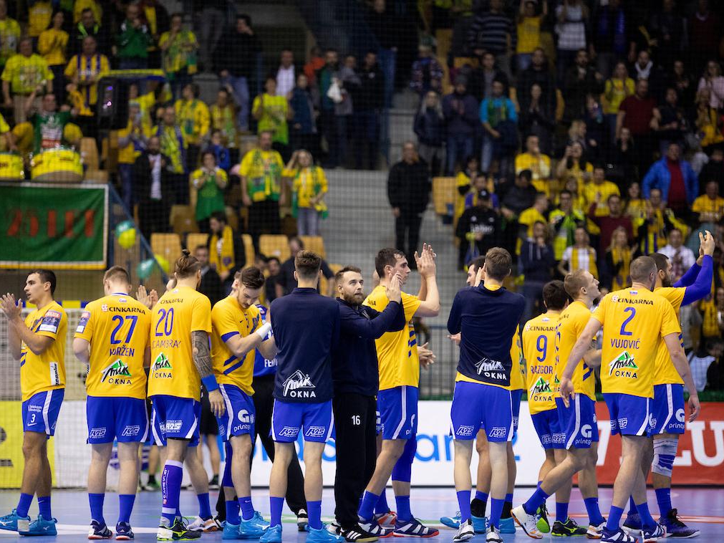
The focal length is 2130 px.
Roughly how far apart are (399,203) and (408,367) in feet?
63.1

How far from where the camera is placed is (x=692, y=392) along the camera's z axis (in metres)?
17.7

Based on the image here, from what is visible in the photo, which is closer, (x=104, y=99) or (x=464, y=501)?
(x=464, y=501)

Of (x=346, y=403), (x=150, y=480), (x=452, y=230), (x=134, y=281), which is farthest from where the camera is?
(x=452, y=230)

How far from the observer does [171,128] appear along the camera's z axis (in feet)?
127

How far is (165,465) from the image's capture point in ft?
58.7

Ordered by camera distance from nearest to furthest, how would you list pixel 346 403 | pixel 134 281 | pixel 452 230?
pixel 346 403 → pixel 134 281 → pixel 452 230

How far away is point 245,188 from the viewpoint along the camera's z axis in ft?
125

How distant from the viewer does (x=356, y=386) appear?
17547mm

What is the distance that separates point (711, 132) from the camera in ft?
140

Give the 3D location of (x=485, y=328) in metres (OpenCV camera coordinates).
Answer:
(1.05, 0.49, 18.19)

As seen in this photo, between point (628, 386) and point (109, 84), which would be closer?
point (628, 386)

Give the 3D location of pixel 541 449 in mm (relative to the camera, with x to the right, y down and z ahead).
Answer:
(2496, 2481, 29708)

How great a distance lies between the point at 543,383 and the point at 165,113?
20.3 m

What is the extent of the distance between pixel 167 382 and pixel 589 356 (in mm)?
3947

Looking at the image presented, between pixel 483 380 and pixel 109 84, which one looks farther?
pixel 109 84

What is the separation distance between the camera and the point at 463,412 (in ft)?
59.3

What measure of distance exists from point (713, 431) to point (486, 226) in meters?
7.70

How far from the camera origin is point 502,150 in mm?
40755

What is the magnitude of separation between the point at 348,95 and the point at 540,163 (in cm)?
410

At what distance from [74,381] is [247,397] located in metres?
12.7

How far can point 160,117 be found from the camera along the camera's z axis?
39056 mm

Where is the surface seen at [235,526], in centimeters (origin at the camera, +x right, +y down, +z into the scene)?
(-109, 220, 1837)
